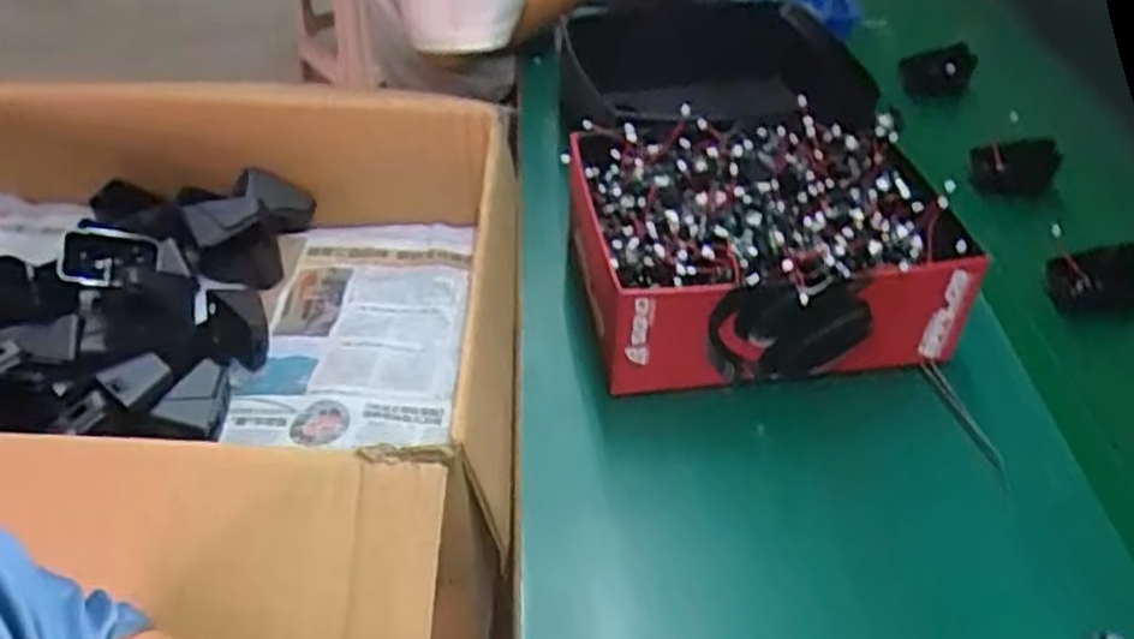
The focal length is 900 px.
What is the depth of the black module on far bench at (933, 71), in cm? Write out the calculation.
Endpoints: (897, 66), (977, 66)
True size ≈ 7.6 cm
Apparent size = 977 − 897 = 80 px
Distance = focal length × true size / apparent size = 900 × 7.6 / 80 = 85.5 cm
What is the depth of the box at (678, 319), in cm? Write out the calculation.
Endpoints: (569, 167), (979, 291)
True size ≈ 30.2 cm
Apparent size = √((979 − 569)² + (291 − 167)²) = 428 px
Distance = focal length × true size / apparent size = 900 × 30.2 / 428 = 63.5 cm
